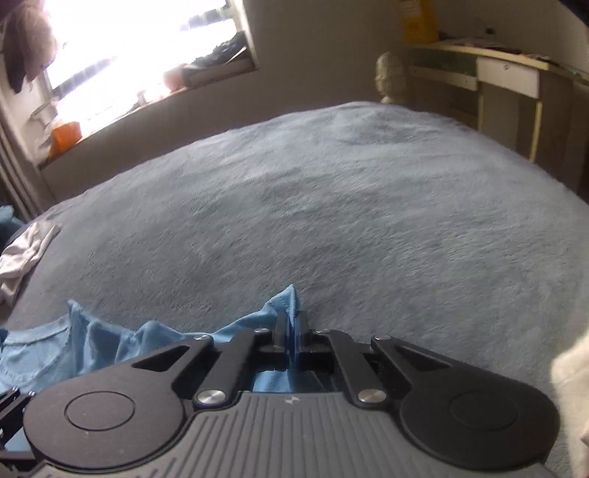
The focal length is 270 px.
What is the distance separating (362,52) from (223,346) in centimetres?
137.8

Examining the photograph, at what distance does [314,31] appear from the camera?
1.00 metres

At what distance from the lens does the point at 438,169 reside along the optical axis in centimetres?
29.9

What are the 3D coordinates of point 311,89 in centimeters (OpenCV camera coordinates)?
(8.1, -70.4, 116.0)

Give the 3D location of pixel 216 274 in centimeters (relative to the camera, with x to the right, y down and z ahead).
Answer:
(-6.5, 2.9, 22.3)

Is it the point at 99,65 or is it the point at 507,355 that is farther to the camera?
the point at 99,65

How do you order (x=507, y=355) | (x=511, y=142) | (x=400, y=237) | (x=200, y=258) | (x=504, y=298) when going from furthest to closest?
1. (x=511, y=142)
2. (x=200, y=258)
3. (x=400, y=237)
4. (x=504, y=298)
5. (x=507, y=355)

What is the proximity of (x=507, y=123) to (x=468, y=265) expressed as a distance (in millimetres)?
1103

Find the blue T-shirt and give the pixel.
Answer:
(280,305)

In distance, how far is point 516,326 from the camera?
128mm

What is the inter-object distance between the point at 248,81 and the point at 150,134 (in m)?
0.55

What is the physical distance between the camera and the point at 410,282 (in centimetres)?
17.8

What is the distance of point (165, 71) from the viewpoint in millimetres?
1342

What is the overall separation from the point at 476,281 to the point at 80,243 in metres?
0.52

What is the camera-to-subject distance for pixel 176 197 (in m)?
0.38

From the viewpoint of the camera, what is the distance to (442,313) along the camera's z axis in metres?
0.15

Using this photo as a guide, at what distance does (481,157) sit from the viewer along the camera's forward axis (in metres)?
0.32
